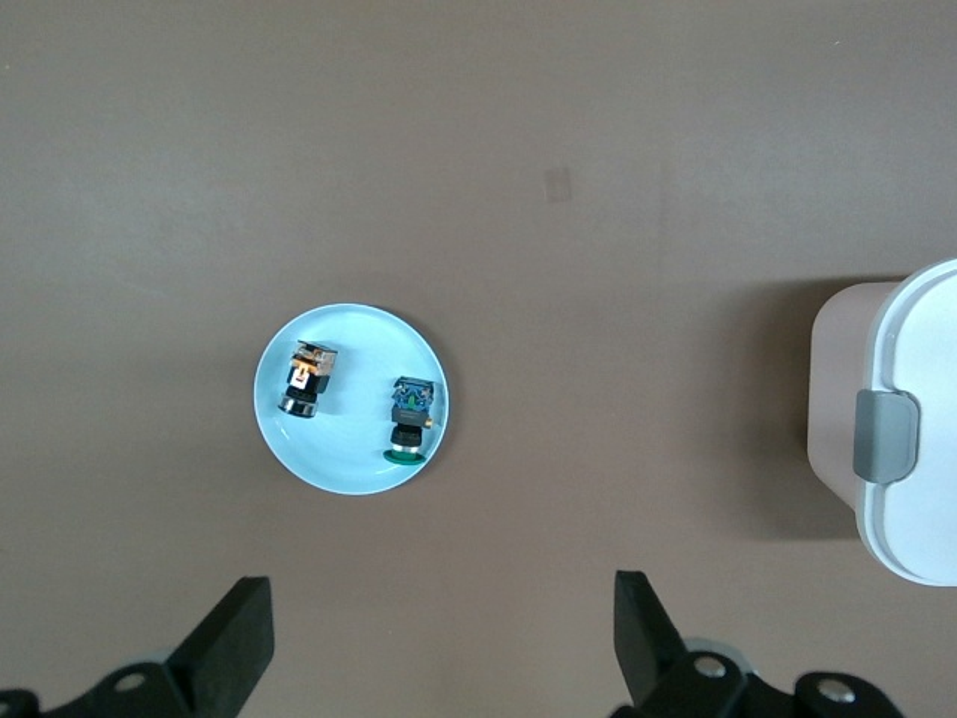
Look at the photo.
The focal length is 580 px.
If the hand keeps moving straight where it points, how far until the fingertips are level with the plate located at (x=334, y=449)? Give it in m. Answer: About 0.398 meters along the axis.
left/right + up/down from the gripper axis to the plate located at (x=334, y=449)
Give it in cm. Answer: It's 13.6 centimeters to the left and 5.5 centimeters down in the gripper's frame.
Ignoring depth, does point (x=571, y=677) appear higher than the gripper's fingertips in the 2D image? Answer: No.
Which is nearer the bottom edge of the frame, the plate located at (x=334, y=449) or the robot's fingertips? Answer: The robot's fingertips are closer to the bottom edge than the plate located at (x=334, y=449).
